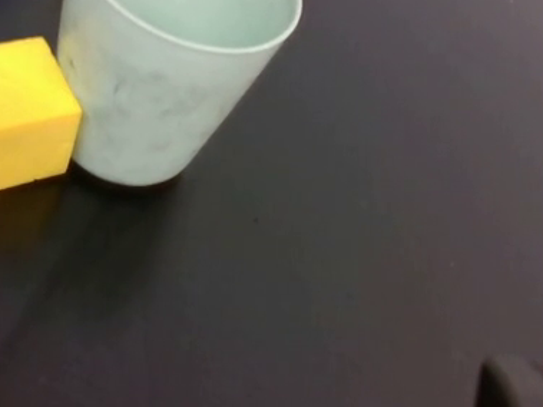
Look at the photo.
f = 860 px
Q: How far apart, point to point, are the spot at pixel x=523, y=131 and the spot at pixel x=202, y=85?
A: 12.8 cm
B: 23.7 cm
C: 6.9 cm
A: B
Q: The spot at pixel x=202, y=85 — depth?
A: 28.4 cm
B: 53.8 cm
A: A
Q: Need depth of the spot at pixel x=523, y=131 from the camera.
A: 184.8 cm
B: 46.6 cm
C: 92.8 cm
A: B
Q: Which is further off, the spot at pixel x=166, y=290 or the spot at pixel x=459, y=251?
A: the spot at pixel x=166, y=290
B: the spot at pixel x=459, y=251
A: B
